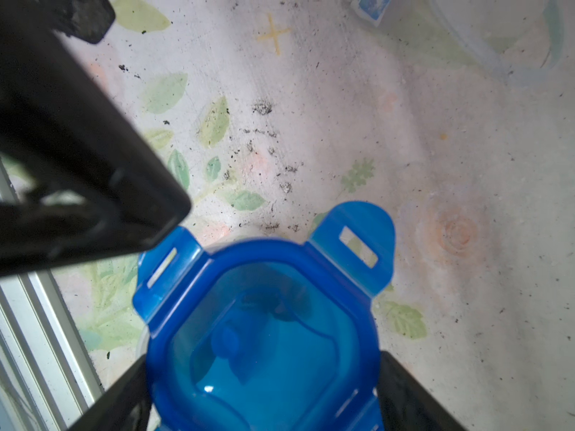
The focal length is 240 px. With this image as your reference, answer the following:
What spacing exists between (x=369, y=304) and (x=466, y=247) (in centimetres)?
21.9

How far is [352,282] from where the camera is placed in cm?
8.7

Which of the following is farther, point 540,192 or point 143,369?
point 540,192

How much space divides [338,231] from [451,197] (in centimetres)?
21.3

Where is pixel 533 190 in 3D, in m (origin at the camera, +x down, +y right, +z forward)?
(-0.021, 0.232, 0.258)

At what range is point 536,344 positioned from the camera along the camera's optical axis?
10.60 inches

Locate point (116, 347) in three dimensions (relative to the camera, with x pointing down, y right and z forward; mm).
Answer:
(124, -171, 221)

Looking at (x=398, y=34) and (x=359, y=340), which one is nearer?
(x=359, y=340)

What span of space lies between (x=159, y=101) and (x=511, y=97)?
322 millimetres

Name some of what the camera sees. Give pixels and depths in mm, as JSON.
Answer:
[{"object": "blue clip-tab lid", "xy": [260, 335], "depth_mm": 84}]

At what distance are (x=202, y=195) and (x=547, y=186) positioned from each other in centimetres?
32.8

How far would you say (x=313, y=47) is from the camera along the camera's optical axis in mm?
225

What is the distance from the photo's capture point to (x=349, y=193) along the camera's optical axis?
0.778ft

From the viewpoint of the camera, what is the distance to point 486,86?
0.807ft

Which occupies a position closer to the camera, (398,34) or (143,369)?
(143,369)

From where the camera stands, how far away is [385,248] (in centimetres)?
8.9

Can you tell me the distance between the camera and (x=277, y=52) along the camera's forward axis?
0.727ft

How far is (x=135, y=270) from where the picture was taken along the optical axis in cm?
21.8
